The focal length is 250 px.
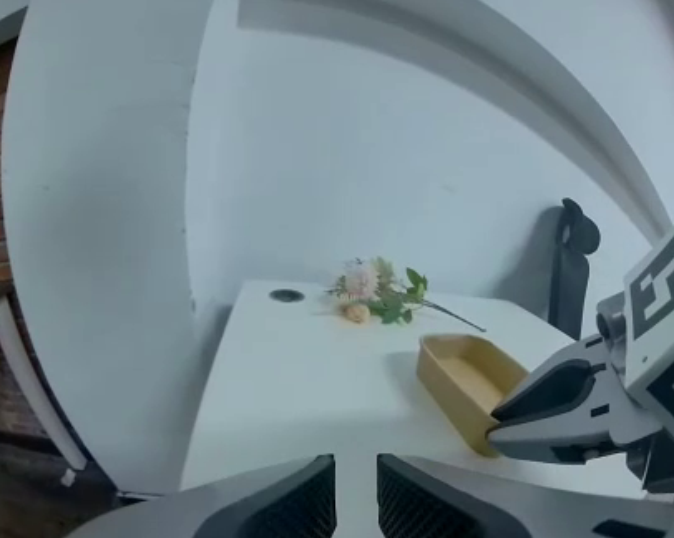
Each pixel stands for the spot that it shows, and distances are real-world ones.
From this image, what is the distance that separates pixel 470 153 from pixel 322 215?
45.0cm

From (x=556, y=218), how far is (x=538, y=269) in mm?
214

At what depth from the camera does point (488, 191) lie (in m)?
0.69

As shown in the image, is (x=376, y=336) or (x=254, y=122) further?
(x=254, y=122)

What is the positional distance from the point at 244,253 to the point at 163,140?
0.30 m

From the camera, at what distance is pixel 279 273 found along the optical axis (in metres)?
0.62

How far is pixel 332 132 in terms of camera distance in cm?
56.5

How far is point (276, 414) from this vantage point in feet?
0.64

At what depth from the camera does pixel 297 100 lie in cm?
53.1

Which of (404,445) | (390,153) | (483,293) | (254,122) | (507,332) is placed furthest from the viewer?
(483,293)

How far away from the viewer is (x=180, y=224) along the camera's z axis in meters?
0.38

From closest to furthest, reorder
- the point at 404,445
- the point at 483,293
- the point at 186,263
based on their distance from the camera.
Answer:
the point at 404,445, the point at 186,263, the point at 483,293

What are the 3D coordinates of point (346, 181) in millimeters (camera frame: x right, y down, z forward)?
(20, -207, 600)

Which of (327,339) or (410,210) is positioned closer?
(327,339)

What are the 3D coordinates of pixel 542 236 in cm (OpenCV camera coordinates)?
(75.4, -15.9, 78.9)

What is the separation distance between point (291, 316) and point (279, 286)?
0.472 feet

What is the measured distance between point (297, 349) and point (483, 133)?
2.492 feet

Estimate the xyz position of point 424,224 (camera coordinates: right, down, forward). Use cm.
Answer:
(23.4, -12.6, 67.3)

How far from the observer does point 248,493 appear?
0.06 m

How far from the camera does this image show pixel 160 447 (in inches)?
18.29

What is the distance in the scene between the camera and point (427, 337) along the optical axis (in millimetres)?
291

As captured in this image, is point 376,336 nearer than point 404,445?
No

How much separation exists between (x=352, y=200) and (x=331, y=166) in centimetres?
9.2
